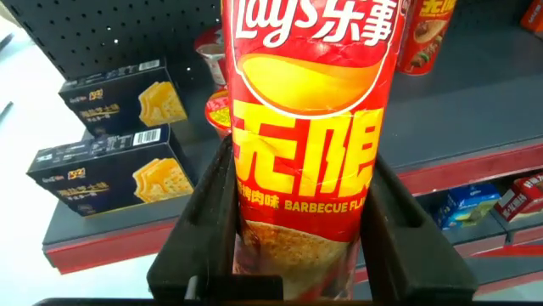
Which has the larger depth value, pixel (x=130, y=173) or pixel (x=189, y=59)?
That's pixel (x=189, y=59).
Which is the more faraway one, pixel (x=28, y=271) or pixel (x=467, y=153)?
That would be pixel (x=28, y=271).
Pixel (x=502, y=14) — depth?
Its depth is about 58.5 cm.
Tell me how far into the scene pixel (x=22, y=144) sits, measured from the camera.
That's 179.8 cm.
